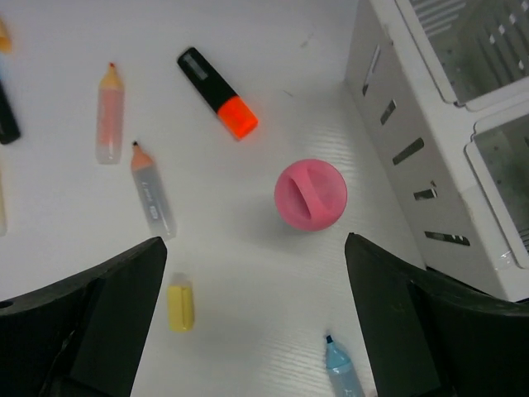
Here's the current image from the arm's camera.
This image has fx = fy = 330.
Operator: What forward advance puts the fingertips level with the yellow marker near (180, 308)? A rough figure will do.
Robot: 4 centimetres
Operator: How far are the fingers' ends from the pink cylinder near (311, 189)? A rough figure will do.
Robot: 5 centimetres
Operator: Which way must you shift to be aligned with the peach marker near (111, 86): left or right?
Robot: left
Operator: How far should the end effector advance along its axis to be level with the peach marker near (111, 86)? A rough figure will do.
Robot: 22 centimetres
